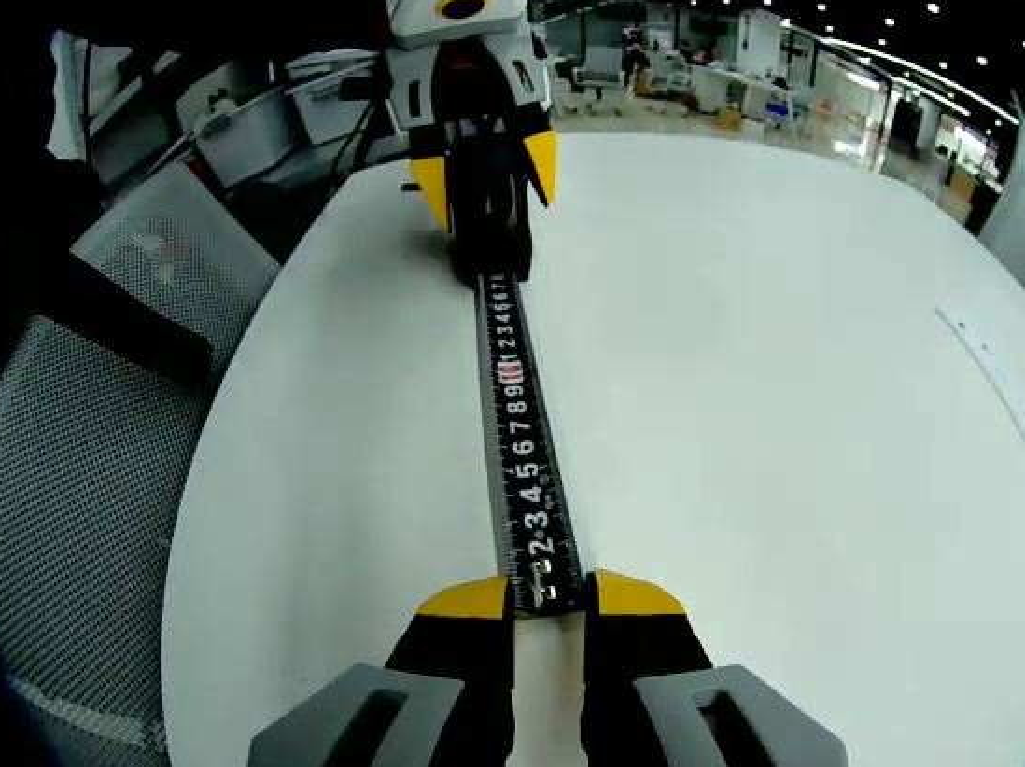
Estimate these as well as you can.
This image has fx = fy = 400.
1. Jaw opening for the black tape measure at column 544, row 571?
Just about 1 inch.
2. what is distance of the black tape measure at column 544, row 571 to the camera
About 5 inches.
